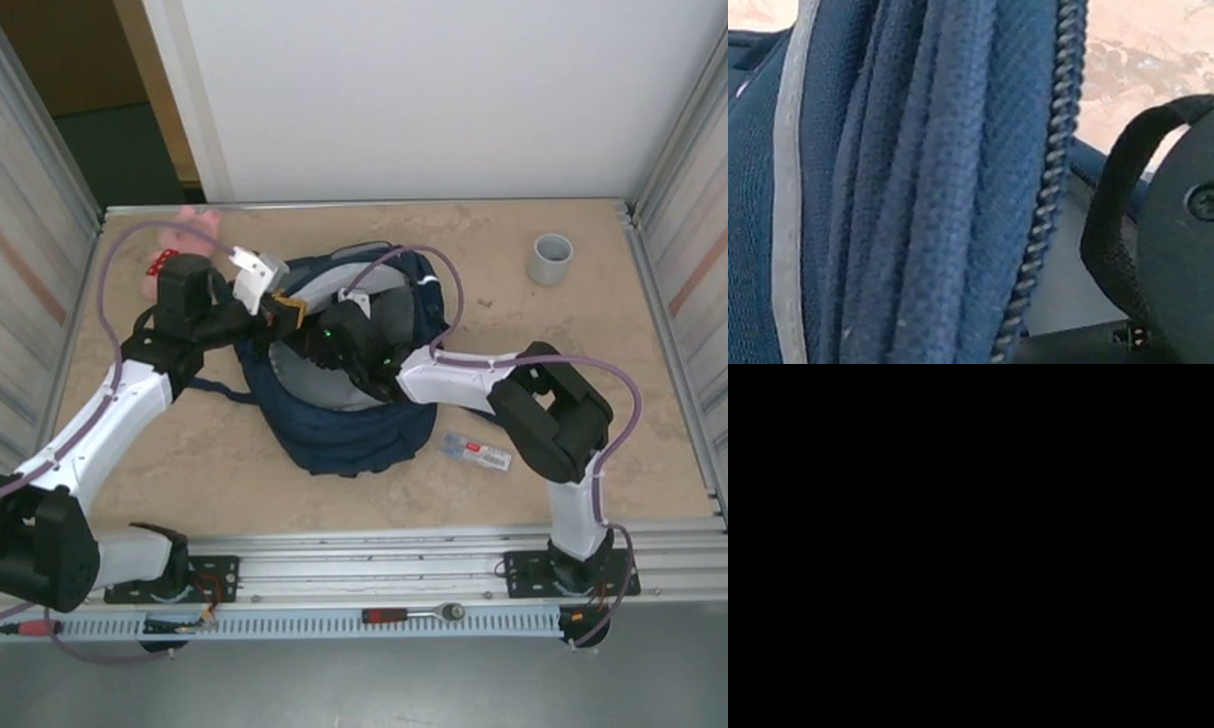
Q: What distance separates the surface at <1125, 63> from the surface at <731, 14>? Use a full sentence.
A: From the surface at <1125, 63> to the surface at <731, 14> it is 325 millimeters.
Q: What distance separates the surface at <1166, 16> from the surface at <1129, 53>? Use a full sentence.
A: From the surface at <1166, 16> to the surface at <1129, 53> it is 84 millimeters.
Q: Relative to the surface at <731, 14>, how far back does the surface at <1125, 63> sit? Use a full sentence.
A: Along the viewing axis, the surface at <1125, 63> lies beyond the surface at <731, 14> by 84 millimeters.
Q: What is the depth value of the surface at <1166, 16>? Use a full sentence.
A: The surface at <1166, 16> is at a depth of 651 millimeters.
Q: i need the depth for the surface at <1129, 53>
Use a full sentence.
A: In camera coordinates, the surface at <1129, 53> has a depth of 596 millimeters.
